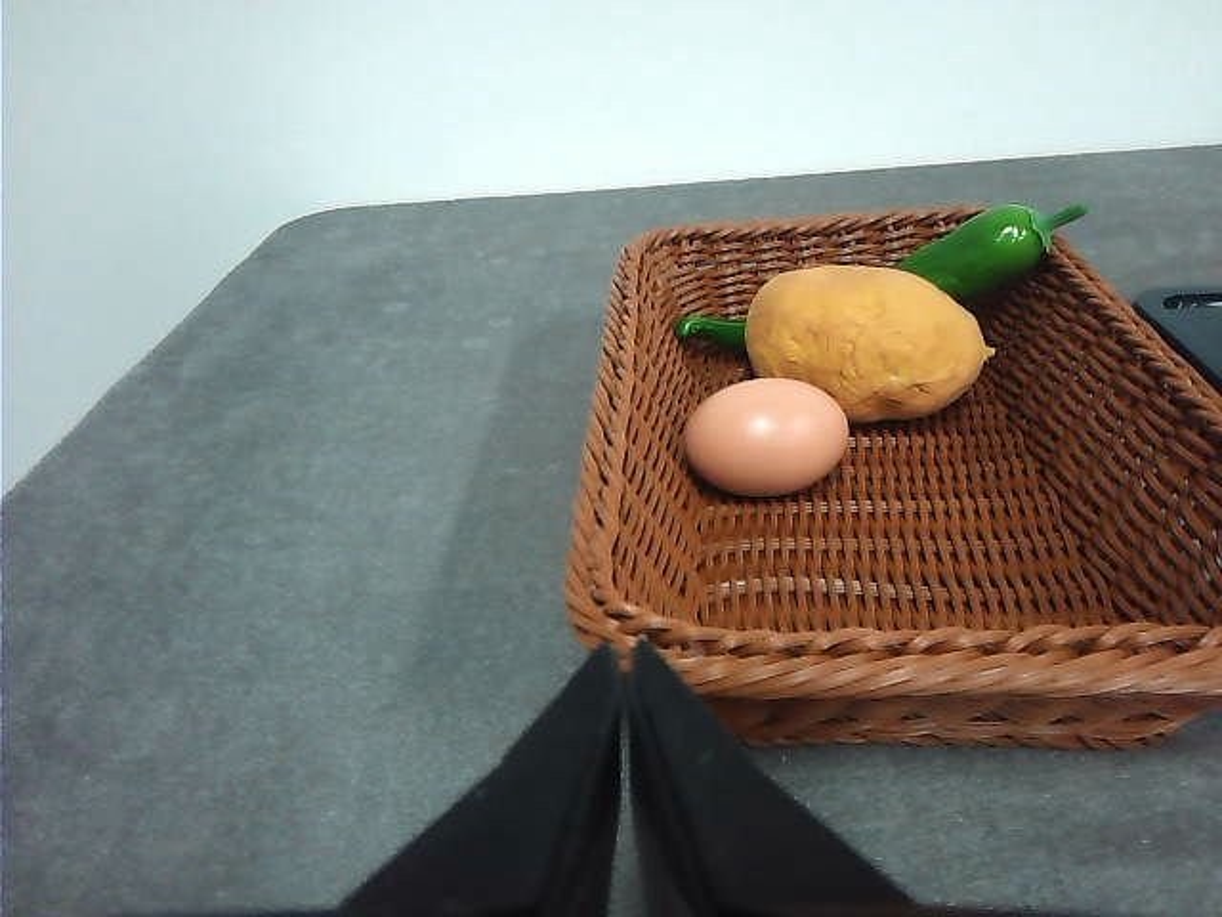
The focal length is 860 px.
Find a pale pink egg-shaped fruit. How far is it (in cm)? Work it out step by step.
Location: (760, 438)
Endpoints: (684, 437), (846, 437)
Apparent size = 846 - 684 = 162 px
True size ≈ 5.9 cm
Distance from the camera = focal length · true size / apparent size = 860 · 5.9 / 162 = 31.3 cm
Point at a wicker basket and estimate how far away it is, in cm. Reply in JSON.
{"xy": [999, 577], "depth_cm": 28.5}
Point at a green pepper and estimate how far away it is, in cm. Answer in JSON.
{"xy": [1003, 239], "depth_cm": 36.4}
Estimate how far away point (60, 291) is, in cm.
74.4
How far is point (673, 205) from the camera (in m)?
0.671
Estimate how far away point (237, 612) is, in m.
0.312
